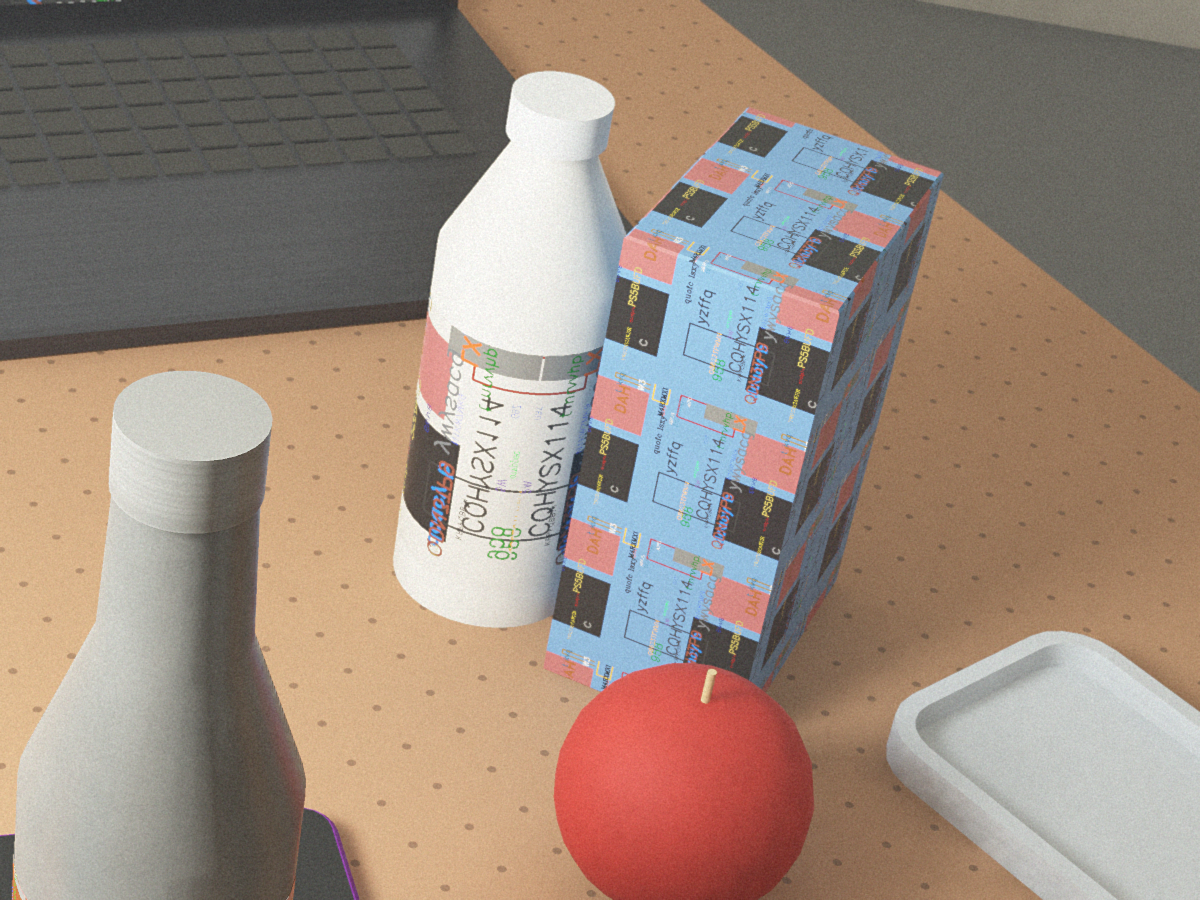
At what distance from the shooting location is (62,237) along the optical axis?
3.121ft

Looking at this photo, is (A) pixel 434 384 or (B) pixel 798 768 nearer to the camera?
(B) pixel 798 768

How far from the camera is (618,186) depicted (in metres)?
1.075

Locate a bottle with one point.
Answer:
(512, 364)

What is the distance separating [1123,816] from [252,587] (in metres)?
0.372

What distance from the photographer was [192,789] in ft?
1.695

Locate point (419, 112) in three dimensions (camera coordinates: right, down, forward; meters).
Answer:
(-0.075, -0.140, 1.073)

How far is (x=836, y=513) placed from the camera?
822 mm

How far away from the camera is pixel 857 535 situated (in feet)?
2.942

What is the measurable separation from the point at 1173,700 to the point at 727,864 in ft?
0.665

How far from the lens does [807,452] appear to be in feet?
2.412

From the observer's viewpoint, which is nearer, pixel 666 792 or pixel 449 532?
pixel 666 792

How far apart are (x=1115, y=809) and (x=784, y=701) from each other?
0.107 meters

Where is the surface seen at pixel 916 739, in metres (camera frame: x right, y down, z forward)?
(0.097, 0.088, 0.791)

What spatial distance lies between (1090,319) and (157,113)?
1.261 ft

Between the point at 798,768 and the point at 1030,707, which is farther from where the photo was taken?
the point at 1030,707

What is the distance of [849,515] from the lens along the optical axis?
849 mm

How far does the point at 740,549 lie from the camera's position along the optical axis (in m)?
0.757
